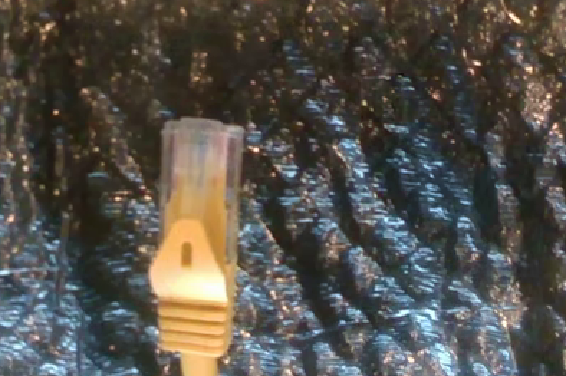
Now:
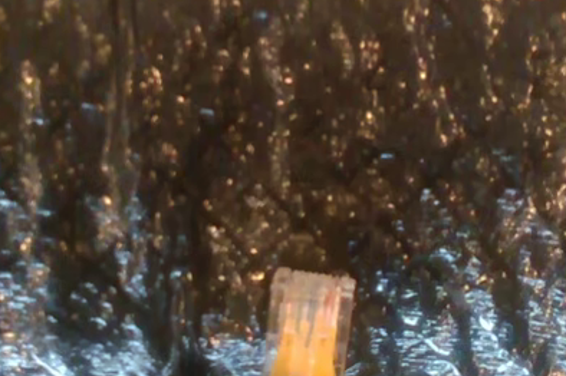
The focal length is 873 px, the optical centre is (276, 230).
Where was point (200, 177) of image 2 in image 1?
[70, 31]
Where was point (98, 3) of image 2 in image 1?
out of view
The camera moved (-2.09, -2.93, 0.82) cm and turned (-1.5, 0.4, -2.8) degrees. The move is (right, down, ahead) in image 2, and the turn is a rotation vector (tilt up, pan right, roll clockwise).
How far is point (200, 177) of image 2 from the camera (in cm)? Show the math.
Same point in image 1: (70, 31)
Lens distortion: small
Without the rotation = (70, 31) rotated by (1.5, -0.4, 2.8) degrees = (73, -4)
Parallax in y = -4 - 177 = -181 px
Pixels from centre = -4 - 230 = -234 px
Depth = (focal length · move down - pixels from centre · move ahead) / parallax = (873 · (-2.93) - (-234) · 0.82) / (-181) = (-2557.89 - (-191.88)) / (-181) = -2366.01 / (-181) = 13.1 cm
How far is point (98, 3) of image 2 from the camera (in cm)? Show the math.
Same point in image 1: out of view, so can't triangulate
Depth ≈ 12.3 cm
